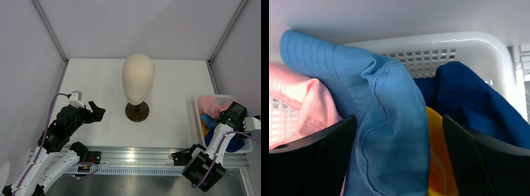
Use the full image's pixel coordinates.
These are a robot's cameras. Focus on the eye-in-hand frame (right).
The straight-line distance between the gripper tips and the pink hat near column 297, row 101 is 0.12 m.
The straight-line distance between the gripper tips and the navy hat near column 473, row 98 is 0.07 m.
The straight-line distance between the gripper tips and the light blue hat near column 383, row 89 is 0.03 m.
